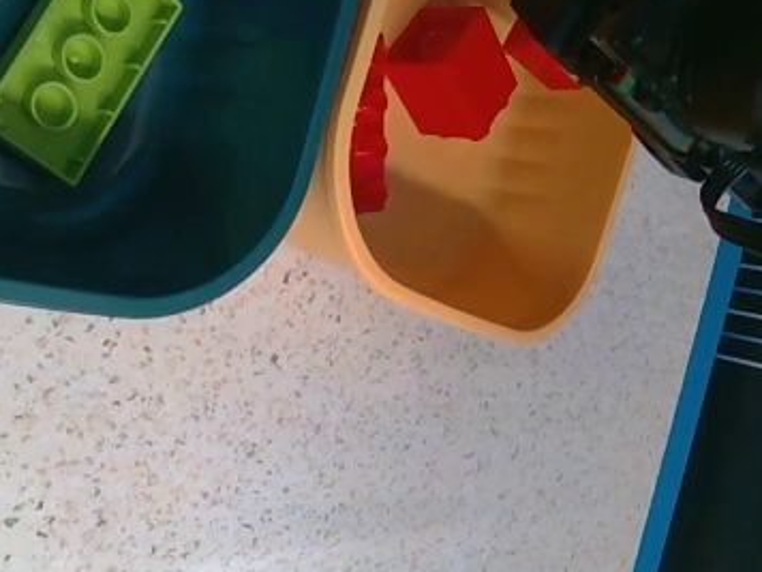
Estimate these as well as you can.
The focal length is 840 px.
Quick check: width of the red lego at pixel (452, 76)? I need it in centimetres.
4.3

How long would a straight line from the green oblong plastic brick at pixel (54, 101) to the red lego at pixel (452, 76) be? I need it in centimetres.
14.9

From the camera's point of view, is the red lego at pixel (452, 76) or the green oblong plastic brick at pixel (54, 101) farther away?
red lego

